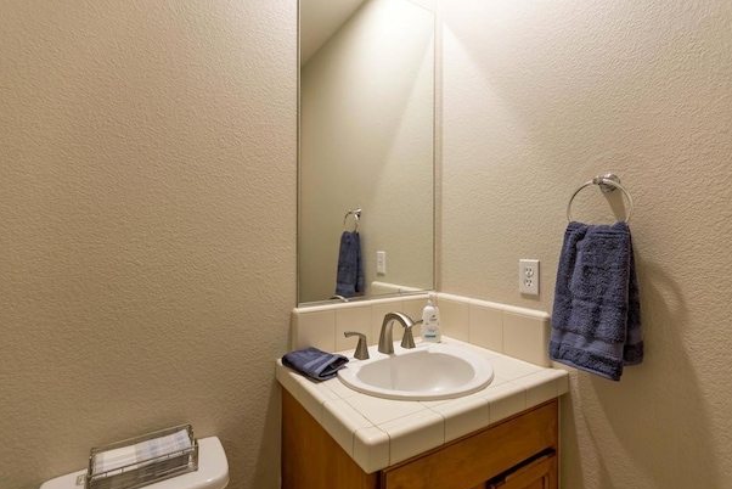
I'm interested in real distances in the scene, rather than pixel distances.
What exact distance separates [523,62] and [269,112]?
83 centimetres

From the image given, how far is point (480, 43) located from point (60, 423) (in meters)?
1.72

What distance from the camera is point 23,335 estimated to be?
0.84 metres

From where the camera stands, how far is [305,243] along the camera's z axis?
1224 millimetres

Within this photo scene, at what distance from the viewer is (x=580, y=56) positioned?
1.01 m

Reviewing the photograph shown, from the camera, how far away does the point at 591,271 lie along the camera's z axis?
0.91 meters

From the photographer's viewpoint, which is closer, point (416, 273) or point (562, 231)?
point (562, 231)

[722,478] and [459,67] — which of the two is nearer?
[722,478]

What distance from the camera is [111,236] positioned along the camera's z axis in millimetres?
924

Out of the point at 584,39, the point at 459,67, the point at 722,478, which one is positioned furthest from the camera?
the point at 459,67

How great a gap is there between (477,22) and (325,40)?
0.56 metres

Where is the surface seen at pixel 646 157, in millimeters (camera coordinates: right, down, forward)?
(678, -210, 878)

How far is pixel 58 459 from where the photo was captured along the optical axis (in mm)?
868

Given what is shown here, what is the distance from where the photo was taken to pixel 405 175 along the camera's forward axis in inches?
59.8

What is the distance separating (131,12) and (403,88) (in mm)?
967

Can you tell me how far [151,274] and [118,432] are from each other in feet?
1.39

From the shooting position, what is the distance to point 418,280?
4.91 ft

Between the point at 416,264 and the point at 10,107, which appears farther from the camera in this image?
the point at 416,264

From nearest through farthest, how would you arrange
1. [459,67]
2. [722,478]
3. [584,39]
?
[722,478] < [584,39] < [459,67]

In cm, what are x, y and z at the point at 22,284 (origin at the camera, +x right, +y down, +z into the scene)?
(-82, 9, 84)

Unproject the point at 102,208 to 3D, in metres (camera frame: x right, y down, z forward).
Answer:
(-0.68, -0.09, 0.92)

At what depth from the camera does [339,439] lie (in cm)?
80

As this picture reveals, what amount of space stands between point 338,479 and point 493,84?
51.0 inches
